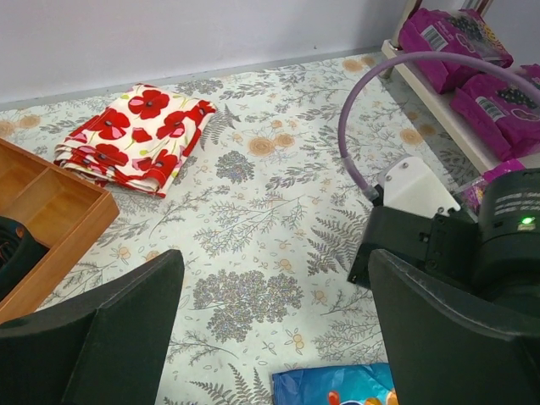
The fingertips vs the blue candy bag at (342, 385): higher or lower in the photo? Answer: The fingertips are higher in the photo.
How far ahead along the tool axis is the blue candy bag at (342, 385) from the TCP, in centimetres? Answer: That'd be 2.0 centimetres.
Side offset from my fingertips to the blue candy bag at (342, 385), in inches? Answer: 2.6 inches right, more or less.
